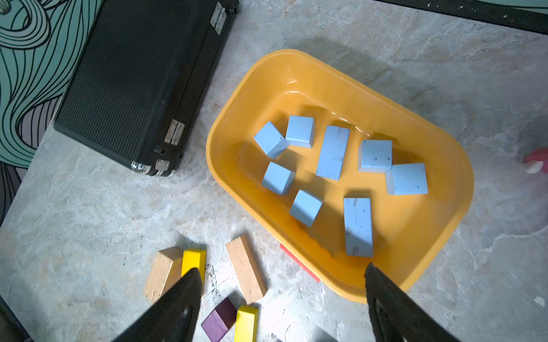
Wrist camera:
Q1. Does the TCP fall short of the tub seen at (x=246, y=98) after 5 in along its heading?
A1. Yes.

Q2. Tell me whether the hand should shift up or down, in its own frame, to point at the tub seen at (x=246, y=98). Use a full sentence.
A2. To aim directly at the tub seen at (x=246, y=98), the end effector must shift, in its own frame, up.

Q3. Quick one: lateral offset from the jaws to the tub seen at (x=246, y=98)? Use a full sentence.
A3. Measured left/right from the fingertips, the tub seen at (x=246, y=98) sits 4.2 cm to the left.

